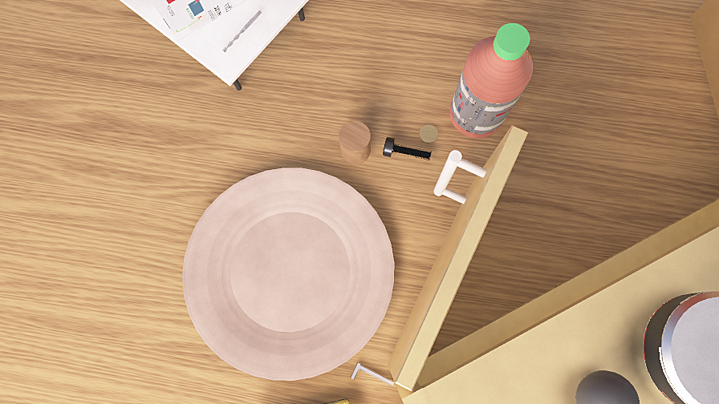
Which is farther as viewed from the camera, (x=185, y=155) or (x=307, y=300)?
(x=185, y=155)

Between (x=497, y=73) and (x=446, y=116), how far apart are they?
0.148 metres

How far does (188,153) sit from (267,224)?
13.4 cm

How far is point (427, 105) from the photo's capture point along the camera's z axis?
2.204ft

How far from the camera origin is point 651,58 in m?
0.678

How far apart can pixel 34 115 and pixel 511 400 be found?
63.5 cm

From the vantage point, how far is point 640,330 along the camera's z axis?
0.404 metres

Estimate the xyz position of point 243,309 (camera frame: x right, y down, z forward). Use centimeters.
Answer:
(-13.0, 12.0, 61.9)

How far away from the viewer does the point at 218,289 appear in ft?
2.032

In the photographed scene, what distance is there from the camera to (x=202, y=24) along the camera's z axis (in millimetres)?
628

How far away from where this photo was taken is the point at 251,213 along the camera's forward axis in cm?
63.9

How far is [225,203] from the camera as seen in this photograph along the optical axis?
0.635 m

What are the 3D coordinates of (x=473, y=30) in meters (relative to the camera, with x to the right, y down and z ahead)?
(0.143, -0.215, 0.692)

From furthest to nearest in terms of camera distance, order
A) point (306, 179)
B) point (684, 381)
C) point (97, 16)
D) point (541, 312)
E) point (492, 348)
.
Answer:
point (97, 16), point (306, 179), point (541, 312), point (492, 348), point (684, 381)

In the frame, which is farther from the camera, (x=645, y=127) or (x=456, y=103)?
(x=645, y=127)

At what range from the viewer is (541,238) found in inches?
24.89

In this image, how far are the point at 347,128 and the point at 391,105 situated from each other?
0.087m
